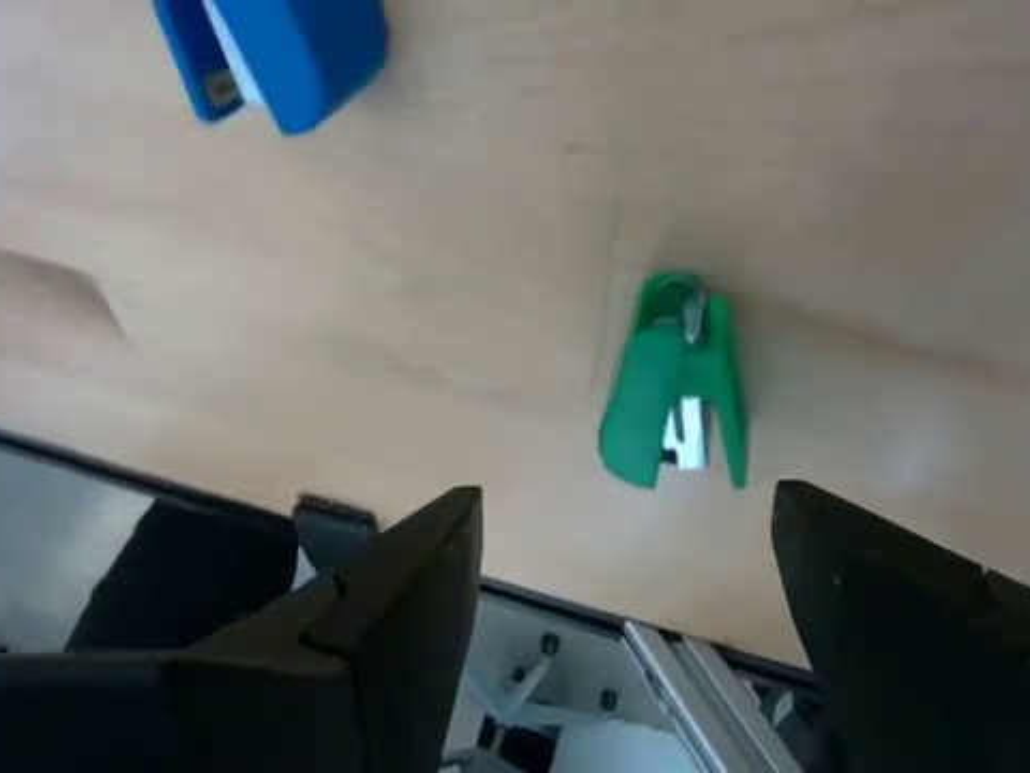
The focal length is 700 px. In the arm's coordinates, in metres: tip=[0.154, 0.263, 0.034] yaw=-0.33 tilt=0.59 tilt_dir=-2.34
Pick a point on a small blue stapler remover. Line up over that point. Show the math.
Small blue stapler remover: at (286, 54)
Where the gripper would land: (646, 431)
Gap right in the image ≈ -0.052 m
Gap up in the image ≈ 0.056 m
Image right, in the arm's axes = (cos(yaw), sin(yaw)) = (cos(-0.33), sin(-0.33)) = (0.946, -0.324)
Image up, in the arm's axes = (-sin(yaw), cos(yaw)) = (0.324, 0.946)
Move = gap right · image right + gap up · image up = -0.052 · (0.946, -0.324) + 0.056 · (0.324, 0.946) = (-0.031, 0.070) m
New position = tip + move = (0.154, 0.263) + (-0.031, 0.070) = (0.123, 0.333) m
Length of the move = √((-0.031)² + 0.070²) = 0.077 m
Lined up already (within 0.02 m)? 0.077 ≥ 0.02, so no
